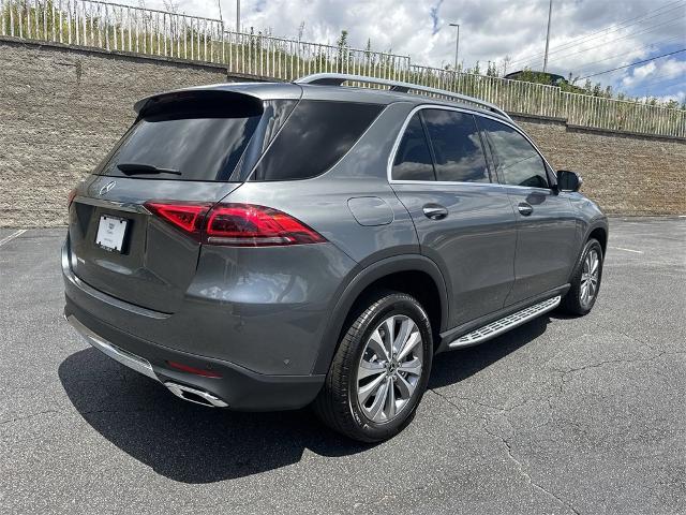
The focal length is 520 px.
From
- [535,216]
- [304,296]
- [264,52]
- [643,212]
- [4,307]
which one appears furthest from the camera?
[643,212]

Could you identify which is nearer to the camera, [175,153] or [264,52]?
[175,153]

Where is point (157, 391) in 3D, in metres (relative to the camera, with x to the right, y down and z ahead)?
(-1.14, 0.82, 3.19)

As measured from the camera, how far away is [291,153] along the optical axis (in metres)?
2.34

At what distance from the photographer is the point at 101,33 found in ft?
34.1

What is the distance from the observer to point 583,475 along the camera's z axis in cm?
245

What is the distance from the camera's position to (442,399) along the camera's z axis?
320 cm

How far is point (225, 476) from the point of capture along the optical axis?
7.77 feet

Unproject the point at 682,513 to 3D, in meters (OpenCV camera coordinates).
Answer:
(1.45, 1.09, 2.21)

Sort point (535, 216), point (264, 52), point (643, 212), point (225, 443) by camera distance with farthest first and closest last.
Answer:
point (643, 212)
point (264, 52)
point (535, 216)
point (225, 443)

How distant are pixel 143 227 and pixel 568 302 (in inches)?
159

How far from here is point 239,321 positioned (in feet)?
6.86

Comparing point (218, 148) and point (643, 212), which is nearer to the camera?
point (218, 148)

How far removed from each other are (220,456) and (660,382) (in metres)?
2.96

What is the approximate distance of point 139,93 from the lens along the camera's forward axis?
1072cm

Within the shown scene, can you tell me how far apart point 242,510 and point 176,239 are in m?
1.15

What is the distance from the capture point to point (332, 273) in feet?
7.44

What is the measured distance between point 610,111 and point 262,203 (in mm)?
18064

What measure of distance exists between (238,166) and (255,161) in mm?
77

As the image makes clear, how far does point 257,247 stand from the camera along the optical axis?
2.10 metres

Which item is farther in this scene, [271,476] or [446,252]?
[446,252]

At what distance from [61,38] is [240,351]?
10635mm

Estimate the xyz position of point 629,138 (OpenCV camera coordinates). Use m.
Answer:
(9.62, -3.97, 17.36)
